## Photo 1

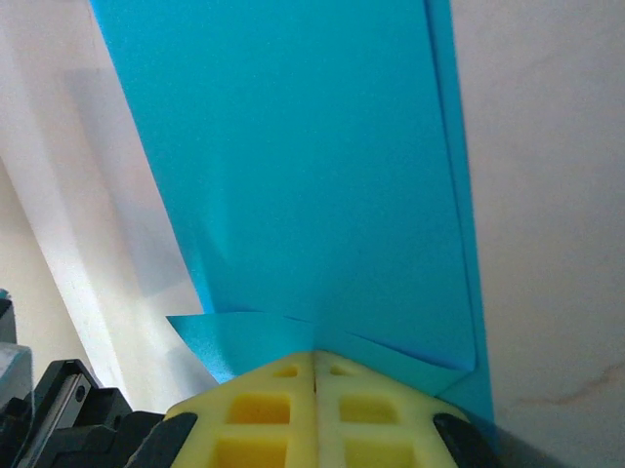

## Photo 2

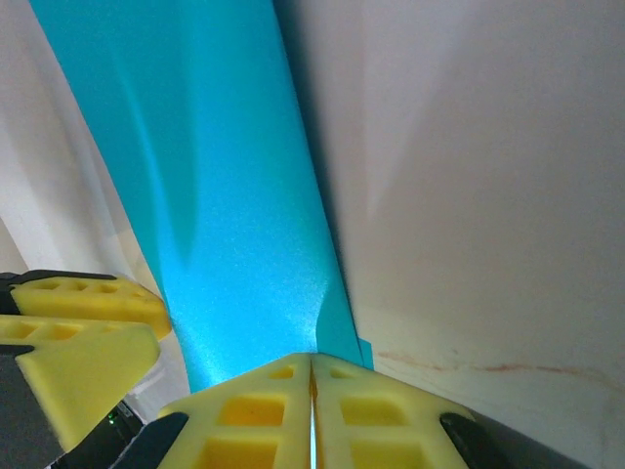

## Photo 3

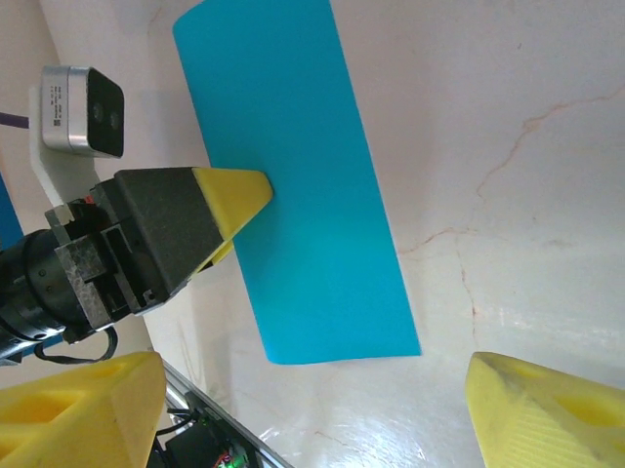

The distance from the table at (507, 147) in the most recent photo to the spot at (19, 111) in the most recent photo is 76 cm.
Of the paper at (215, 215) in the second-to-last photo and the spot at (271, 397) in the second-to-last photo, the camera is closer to the spot at (271, 397) in the second-to-last photo.
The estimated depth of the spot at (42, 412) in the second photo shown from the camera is 11 cm.
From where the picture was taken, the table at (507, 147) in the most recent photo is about 13 cm away.
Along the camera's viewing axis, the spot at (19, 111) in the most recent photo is 63 cm out.
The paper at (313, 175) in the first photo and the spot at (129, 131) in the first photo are 9 cm apart.
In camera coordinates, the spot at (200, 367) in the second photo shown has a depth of 16 cm.
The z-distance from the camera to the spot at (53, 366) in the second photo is 11 cm.
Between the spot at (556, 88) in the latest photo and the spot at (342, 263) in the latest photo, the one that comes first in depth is the spot at (556, 88) in the latest photo.
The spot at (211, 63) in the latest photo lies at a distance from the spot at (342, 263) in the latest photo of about 16 cm.
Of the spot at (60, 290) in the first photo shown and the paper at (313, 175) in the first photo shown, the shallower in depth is the paper at (313, 175) in the first photo shown.
